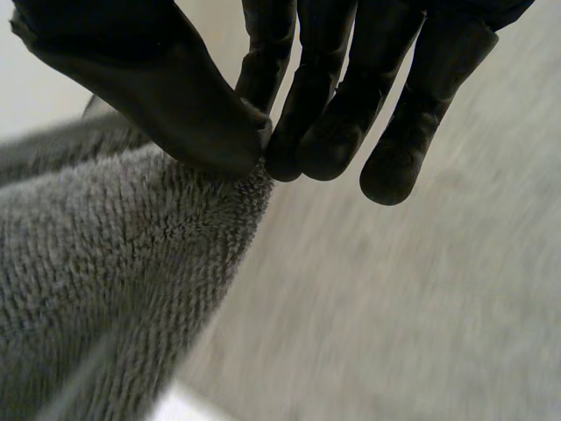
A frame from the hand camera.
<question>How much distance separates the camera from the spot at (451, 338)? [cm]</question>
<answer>Approximately 55.6 centimeters</answer>
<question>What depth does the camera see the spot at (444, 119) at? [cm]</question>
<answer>Approximately 64.5 centimeters</answer>
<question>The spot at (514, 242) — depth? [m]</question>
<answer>Approximately 0.564 meters</answer>
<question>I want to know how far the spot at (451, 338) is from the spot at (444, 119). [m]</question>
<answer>Approximately 0.389 meters</answer>
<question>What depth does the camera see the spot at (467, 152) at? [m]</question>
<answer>Approximately 0.618 meters</answer>
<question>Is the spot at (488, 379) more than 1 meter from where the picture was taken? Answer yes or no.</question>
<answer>No</answer>
